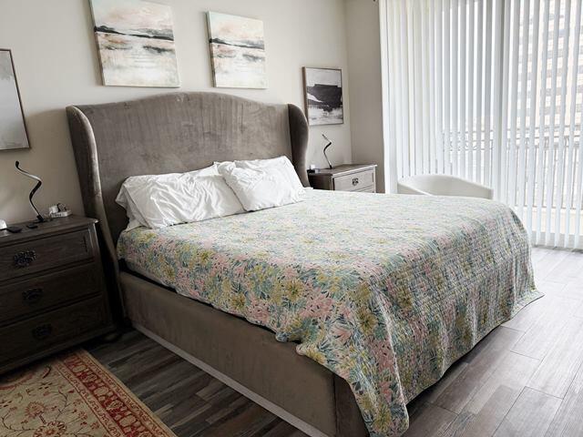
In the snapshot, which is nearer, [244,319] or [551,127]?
[244,319]

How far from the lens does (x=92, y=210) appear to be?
261 cm

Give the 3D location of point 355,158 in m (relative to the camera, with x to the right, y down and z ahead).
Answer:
(0.74, -0.69, 4.78)

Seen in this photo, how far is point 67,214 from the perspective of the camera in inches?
101

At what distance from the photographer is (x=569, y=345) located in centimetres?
215

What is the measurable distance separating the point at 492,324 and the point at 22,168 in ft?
9.40

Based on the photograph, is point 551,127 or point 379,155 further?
point 379,155

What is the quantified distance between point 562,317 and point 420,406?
1270 mm

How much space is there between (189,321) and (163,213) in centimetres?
80

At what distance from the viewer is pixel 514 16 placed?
354 cm

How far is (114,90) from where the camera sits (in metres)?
2.84

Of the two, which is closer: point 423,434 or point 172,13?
point 423,434

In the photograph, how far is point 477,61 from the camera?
3.80 metres

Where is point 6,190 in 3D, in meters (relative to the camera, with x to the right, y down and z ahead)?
(-1.69, -0.17, 2.45)

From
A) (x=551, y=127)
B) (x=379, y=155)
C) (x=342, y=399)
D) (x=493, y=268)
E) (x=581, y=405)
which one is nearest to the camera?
(x=342, y=399)

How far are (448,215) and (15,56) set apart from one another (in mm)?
2659

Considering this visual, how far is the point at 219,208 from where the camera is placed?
2828 mm

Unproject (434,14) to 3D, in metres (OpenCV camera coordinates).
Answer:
(1.38, -1.98, 3.98)

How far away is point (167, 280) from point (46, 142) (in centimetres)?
122

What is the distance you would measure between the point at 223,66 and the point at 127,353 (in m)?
2.29

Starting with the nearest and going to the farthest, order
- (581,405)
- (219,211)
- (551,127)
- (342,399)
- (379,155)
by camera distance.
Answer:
(342,399)
(581,405)
(219,211)
(551,127)
(379,155)

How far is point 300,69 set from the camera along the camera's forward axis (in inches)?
160

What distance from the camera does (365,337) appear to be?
4.66ft
